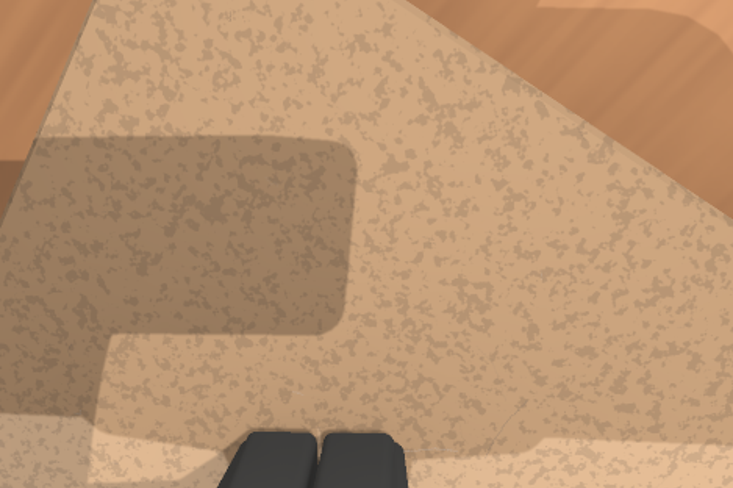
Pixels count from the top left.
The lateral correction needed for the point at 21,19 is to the left.
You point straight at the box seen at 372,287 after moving 0.7 centimetres to the right and 2.9 centimetres up.
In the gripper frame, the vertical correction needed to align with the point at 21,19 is 6.1 centimetres up.
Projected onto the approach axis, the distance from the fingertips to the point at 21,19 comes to 2.4 centimetres.
